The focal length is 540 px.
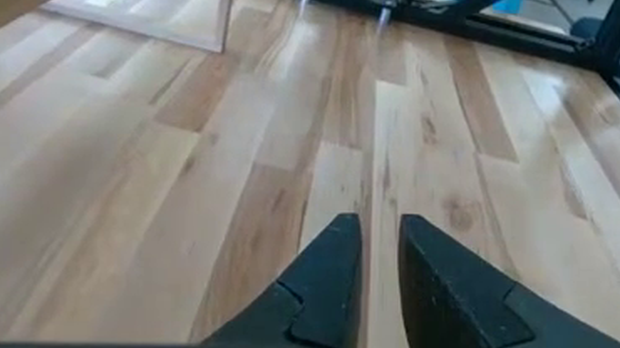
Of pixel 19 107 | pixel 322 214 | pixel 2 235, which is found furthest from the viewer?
pixel 19 107

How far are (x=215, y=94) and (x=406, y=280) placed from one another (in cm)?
38.8

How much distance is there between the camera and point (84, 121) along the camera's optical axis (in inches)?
15.54

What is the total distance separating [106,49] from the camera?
0.487 metres

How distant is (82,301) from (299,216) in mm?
138

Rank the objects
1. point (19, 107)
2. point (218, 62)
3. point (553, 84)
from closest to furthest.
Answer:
1. point (19, 107)
2. point (218, 62)
3. point (553, 84)

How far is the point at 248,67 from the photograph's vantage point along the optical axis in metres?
0.517

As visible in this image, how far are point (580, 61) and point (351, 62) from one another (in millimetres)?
362

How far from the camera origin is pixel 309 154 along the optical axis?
420 millimetres

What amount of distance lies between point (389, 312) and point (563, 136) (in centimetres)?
33.7

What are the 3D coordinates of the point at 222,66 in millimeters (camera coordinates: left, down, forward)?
(82, -102, 508)

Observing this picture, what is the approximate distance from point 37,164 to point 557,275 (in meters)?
0.345

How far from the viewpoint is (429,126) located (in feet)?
1.631

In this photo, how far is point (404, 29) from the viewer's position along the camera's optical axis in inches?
27.66

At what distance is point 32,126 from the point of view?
377mm

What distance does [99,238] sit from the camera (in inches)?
12.16

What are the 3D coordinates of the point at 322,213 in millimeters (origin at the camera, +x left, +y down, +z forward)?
(-9, 26, 366)

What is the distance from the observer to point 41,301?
0.269 meters

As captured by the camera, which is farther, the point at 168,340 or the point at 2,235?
the point at 2,235

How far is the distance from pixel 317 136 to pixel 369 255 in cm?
13.4

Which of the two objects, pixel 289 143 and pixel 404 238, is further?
pixel 289 143

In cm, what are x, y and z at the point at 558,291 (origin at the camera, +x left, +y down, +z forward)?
(-16.2, 7.7, 34.8)

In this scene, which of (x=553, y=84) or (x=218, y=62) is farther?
(x=553, y=84)
